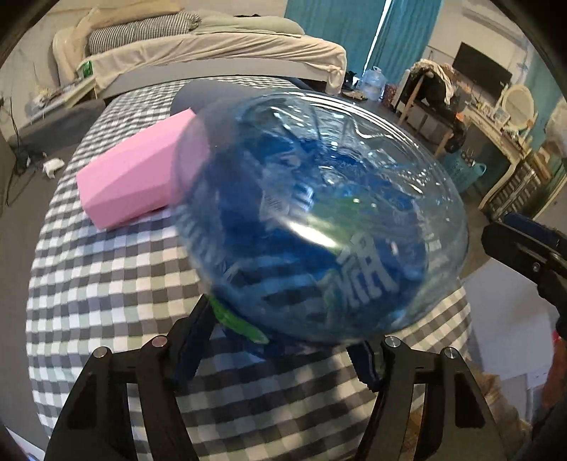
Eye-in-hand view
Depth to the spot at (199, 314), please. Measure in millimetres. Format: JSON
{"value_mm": 88}
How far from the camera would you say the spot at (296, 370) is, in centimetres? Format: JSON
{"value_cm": 10.8}
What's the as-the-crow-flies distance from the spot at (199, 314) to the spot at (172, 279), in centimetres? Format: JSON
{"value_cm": 5.1}
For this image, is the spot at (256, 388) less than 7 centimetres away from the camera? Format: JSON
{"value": false}
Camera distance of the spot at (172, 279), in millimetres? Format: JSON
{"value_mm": 127}
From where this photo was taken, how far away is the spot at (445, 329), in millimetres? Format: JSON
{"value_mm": 129}
